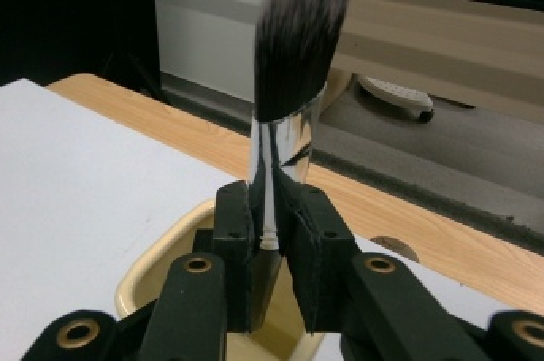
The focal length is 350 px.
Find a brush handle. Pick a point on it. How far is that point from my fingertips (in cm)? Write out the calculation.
Where the fingertips would meet: at (264, 209), depth ≈ 11.2 cm
Brush handle: at (281, 138), depth ≈ 8.3 cm
Ahead = object depth - fingertip depth = 8.3 - 11.2 = -2.9 cm
Right of the fingertips ≈ 0.2 cm
Down from the fingertips ≈ -1.9 cm
Distance = √(ahead² + right² + down²) = √((-2.9)² + 0.2² + (-1.9)²) = 3.5 cm
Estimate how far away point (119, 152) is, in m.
0.38
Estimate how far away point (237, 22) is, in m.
1.41
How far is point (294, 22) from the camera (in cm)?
6.6
